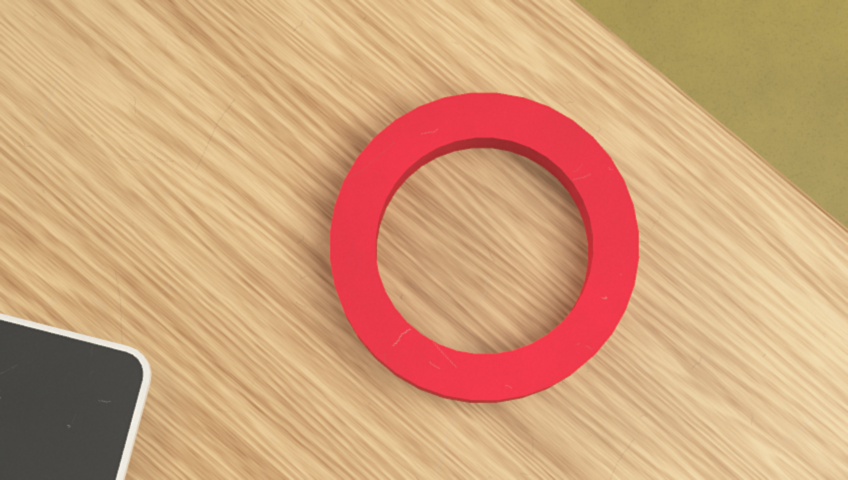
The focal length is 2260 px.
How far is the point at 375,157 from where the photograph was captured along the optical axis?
79.1cm

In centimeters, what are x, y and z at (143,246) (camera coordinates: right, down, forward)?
(-10.1, 0.2, 81.1)

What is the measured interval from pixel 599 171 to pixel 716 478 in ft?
0.38

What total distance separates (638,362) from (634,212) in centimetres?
5.6

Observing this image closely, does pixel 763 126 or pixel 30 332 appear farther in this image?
pixel 763 126

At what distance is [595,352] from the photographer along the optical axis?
2.571ft

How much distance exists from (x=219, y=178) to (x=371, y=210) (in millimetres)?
62

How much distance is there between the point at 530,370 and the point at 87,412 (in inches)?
6.17

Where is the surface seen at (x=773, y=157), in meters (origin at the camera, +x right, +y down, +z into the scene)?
(0.261, -0.062, 1.692)

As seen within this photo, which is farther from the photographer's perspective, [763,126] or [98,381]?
[763,126]

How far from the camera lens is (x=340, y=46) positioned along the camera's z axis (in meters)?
0.82

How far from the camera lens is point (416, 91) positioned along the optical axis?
0.82 m

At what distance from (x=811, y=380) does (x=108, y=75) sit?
10.84 inches

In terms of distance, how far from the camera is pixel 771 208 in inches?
32.05

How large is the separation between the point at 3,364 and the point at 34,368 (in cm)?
1.1

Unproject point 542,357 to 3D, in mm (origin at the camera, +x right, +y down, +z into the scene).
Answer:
(41, 41, 783)

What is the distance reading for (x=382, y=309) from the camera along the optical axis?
2.576ft

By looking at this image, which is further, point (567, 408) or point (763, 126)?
point (763, 126)

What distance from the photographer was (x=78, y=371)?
0.80 m

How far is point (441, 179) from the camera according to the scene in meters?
0.81

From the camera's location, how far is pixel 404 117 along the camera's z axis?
793 mm
